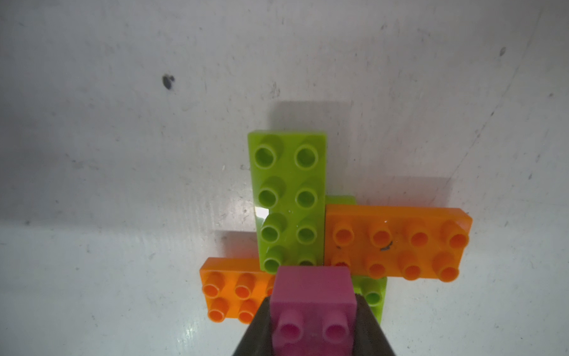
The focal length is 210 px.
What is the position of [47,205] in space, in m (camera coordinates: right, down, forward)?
(-0.137, 0.015, 0.126)

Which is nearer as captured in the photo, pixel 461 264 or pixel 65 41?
pixel 65 41

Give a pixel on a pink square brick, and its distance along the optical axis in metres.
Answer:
(311, 294), 0.080 metres

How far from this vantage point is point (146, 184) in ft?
0.385

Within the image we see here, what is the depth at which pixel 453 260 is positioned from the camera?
3.80 inches

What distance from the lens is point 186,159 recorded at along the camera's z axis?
111mm

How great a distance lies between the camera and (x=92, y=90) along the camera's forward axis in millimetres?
103

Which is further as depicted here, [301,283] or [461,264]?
[461,264]

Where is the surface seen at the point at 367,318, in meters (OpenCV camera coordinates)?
(0.030, 0.048, 0.077)

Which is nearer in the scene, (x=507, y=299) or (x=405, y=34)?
(x=405, y=34)

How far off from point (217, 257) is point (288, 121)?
87 millimetres

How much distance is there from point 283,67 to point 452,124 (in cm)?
8.1

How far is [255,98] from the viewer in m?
0.099

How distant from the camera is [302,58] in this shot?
92 mm

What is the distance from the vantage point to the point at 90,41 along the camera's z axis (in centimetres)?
9.6

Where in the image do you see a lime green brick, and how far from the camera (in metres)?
[289,199], 0.095 metres

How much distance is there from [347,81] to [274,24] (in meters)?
0.038

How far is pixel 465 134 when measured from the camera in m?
0.098

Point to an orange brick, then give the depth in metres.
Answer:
(397,241), 0.098 metres

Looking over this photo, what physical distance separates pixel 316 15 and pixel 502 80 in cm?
8.4
